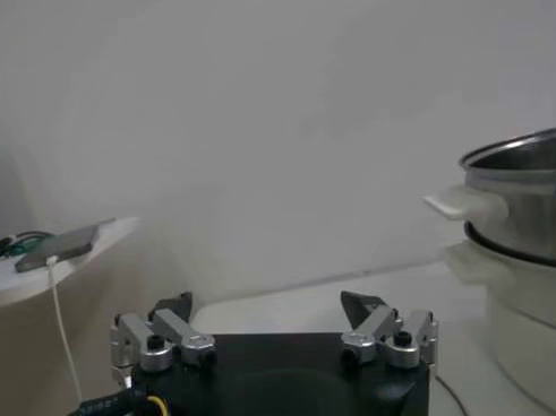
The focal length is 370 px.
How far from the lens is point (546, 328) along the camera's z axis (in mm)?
313

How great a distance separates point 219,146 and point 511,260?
50.5 cm

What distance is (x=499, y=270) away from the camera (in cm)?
32.7

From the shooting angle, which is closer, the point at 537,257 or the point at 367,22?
the point at 537,257

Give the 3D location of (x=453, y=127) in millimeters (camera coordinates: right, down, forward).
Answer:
(300, -139, 665)

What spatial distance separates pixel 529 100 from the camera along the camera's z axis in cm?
65.1

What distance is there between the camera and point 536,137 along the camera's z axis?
45.1 centimetres

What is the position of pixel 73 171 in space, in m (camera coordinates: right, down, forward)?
(-0.413, -0.074, 0.716)

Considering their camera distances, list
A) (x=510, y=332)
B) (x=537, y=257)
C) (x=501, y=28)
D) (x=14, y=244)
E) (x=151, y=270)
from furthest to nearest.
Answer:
1. (x=151, y=270)
2. (x=501, y=28)
3. (x=14, y=244)
4. (x=510, y=332)
5. (x=537, y=257)

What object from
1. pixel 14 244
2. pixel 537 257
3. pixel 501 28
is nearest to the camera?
pixel 537 257

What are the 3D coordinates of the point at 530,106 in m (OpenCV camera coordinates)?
(0.420, -0.169, 0.653)

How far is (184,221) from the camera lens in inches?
28.37

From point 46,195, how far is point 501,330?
790 millimetres

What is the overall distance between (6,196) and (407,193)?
805 millimetres

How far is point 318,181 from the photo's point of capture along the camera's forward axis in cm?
69.3

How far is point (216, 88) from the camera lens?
0.673 meters

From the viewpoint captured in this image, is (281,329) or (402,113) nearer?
(281,329)

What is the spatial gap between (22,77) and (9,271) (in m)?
0.482

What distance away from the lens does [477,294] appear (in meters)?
0.561

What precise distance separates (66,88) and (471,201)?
2.349 ft

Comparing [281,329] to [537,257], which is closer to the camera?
[537,257]

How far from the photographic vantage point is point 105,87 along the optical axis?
684 mm

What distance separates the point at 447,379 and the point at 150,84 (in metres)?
0.648
